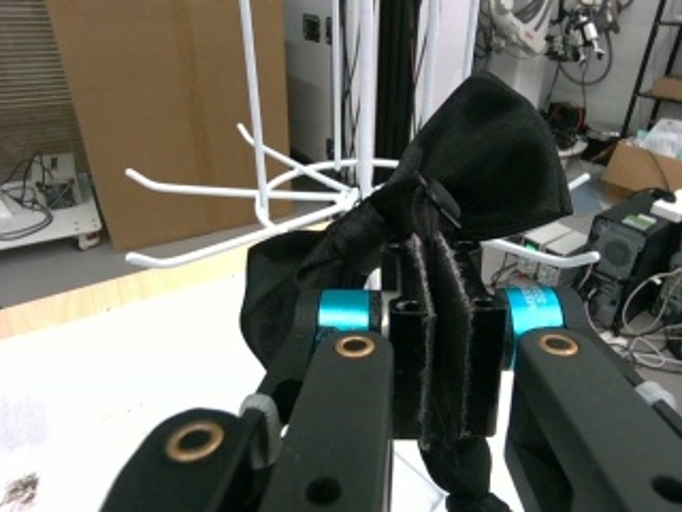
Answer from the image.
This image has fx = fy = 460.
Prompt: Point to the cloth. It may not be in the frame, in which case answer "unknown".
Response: (482, 161)

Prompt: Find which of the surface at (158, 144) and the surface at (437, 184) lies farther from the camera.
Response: surface at (158, 144)

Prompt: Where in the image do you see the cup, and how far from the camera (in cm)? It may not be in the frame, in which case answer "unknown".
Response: unknown

